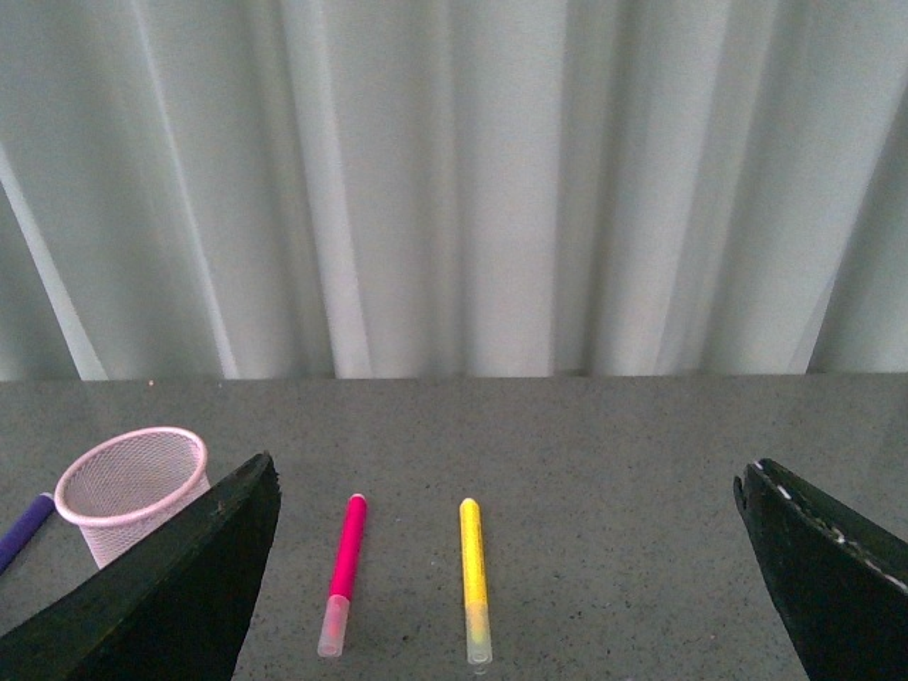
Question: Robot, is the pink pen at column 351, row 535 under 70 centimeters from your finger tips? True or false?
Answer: true

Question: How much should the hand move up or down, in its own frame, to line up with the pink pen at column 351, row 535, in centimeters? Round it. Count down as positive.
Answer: 27

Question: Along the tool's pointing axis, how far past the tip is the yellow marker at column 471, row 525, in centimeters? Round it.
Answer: 23

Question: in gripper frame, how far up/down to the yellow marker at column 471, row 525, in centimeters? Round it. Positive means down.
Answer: 27

